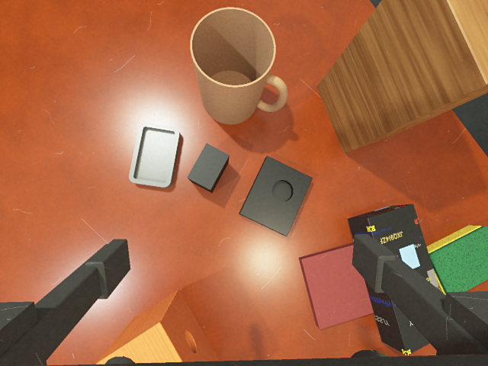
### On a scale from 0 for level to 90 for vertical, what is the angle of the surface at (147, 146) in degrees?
0 deg

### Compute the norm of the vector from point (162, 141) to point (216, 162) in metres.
0.090 m

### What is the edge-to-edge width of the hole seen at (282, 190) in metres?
0.028 m

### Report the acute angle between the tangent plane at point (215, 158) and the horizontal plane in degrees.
0 deg

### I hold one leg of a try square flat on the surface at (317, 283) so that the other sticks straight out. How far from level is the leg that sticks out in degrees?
90 deg

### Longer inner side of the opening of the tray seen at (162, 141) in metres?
0.068 m

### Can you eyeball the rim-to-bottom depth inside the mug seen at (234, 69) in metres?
0.105 m

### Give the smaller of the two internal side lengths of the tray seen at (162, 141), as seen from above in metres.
0.041 m

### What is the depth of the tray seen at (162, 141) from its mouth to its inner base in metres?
0.008 m

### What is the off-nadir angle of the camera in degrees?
8 deg

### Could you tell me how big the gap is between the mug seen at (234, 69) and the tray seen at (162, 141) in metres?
0.046 m

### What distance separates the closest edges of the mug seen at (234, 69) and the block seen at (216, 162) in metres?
0.043 m

